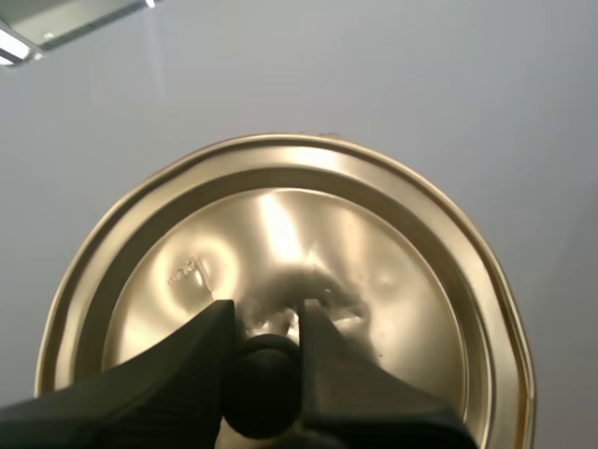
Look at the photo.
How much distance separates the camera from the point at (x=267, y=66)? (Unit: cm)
25.8
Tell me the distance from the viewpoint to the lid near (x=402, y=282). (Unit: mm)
133
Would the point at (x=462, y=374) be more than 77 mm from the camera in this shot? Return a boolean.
true
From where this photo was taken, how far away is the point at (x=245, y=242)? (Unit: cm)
13.7
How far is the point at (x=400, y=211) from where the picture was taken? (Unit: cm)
13.1
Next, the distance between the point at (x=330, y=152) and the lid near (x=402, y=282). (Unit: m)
0.054
